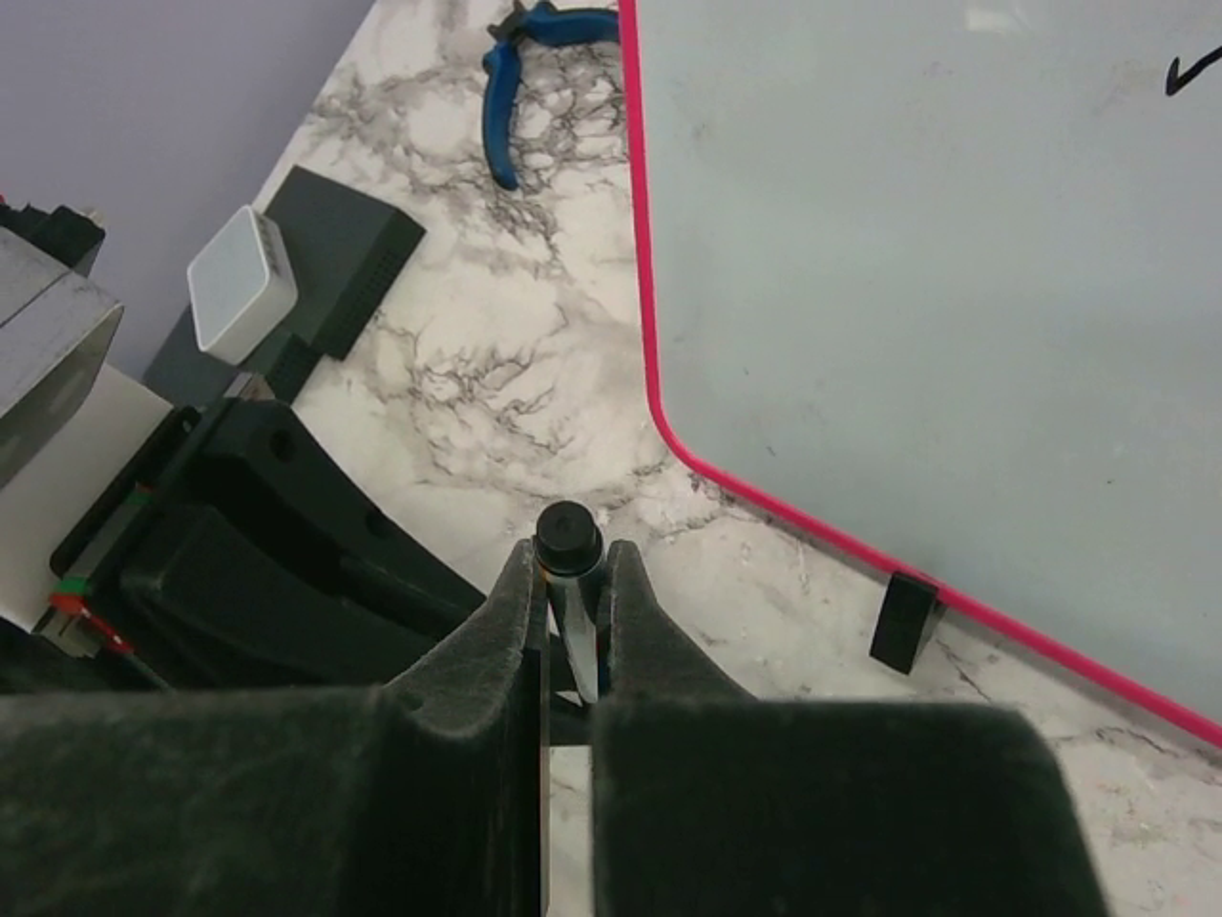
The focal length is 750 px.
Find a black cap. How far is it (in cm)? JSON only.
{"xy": [566, 533], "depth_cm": 11.6}
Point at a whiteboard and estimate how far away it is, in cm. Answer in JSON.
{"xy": [930, 220], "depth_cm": 17.0}
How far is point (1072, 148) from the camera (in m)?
0.143
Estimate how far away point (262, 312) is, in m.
0.464
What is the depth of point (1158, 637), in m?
0.176
